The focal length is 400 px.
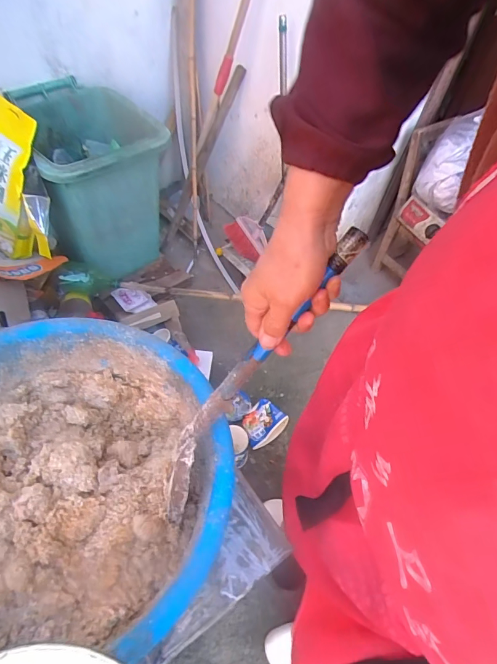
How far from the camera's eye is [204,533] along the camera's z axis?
36.1 cm

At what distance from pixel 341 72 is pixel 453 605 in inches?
12.66

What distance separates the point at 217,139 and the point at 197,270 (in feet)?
1.615

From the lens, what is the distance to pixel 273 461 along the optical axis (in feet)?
4.108

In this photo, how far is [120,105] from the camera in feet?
4.065

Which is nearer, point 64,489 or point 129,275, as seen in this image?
point 64,489

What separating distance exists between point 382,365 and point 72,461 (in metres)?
0.339

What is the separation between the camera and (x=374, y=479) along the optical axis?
0.799 feet

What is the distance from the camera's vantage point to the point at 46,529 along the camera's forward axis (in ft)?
1.262

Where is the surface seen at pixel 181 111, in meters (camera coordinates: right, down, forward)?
(-0.238, -0.782, 1.438)

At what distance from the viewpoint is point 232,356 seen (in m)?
1.467

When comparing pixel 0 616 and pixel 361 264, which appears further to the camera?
pixel 361 264

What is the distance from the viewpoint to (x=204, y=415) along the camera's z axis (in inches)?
15.66

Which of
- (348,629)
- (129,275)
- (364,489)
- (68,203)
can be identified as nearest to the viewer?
(364,489)

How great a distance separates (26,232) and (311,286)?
1.025 m

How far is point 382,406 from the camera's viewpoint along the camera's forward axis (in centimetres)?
22.7

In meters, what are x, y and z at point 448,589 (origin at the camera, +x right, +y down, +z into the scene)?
(0.088, 0.113, 0.178)

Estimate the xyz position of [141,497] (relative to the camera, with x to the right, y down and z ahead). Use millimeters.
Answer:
(-112, 174, 423)

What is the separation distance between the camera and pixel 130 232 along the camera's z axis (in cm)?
138.4

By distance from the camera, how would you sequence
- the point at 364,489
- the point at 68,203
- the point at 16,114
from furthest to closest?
the point at 68,203, the point at 16,114, the point at 364,489

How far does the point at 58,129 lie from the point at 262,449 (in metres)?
1.189

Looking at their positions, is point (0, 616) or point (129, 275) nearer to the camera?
point (0, 616)

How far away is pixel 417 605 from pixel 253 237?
141.3 cm
